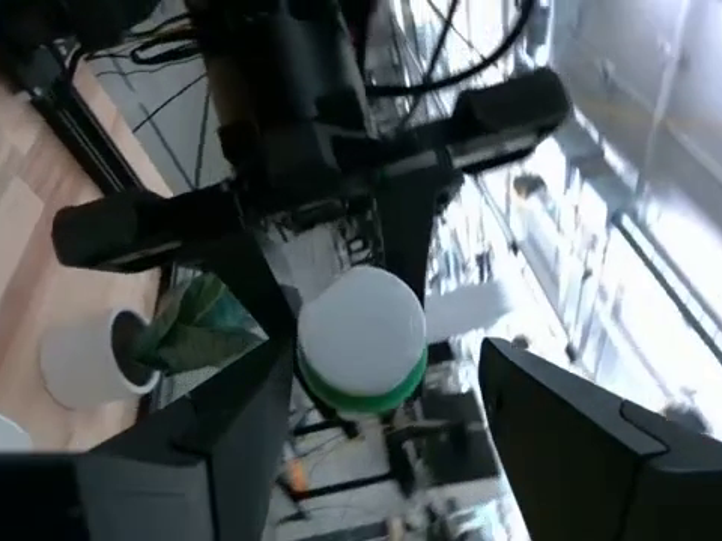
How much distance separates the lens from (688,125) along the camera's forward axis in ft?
10.256

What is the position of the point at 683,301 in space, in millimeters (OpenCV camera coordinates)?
(2193, 211, 3391)

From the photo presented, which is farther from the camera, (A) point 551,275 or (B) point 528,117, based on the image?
(A) point 551,275

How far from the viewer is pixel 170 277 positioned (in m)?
0.770

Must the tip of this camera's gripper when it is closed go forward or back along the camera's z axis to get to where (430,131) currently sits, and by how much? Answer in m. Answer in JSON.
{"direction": "forward", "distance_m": 0.060}

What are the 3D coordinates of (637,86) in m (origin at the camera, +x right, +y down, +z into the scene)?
(1.889, -1.264, 3.413)

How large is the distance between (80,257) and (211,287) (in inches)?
11.69

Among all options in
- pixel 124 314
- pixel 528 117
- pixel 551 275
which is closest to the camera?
pixel 528 117

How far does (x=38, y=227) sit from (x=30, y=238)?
0.021m

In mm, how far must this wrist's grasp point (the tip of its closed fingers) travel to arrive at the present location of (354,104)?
91

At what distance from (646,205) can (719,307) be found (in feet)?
2.754

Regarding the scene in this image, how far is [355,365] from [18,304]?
47.9cm

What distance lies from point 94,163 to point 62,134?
0.050 m

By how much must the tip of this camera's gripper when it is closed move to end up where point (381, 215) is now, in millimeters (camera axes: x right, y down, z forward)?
(0, -37, 51)

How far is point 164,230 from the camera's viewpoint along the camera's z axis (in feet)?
0.535

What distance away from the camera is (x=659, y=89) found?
128.36 inches

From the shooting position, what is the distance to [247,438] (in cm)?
7.2

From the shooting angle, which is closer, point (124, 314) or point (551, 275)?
point (124, 314)

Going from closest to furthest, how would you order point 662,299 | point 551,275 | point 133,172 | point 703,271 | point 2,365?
point 2,365, point 133,172, point 703,271, point 662,299, point 551,275

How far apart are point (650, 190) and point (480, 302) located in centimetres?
158.2

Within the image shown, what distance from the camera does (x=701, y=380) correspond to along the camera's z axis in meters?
3.388

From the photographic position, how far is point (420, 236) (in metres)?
0.163

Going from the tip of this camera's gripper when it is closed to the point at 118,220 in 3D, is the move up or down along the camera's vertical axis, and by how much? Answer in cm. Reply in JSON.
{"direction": "up", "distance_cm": 3.6}

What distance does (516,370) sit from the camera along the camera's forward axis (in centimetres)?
8.7

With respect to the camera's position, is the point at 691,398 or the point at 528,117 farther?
the point at 691,398

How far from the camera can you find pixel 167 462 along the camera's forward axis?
0.182 feet

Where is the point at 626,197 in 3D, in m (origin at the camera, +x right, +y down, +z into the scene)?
(1.987, -0.547, 3.732)
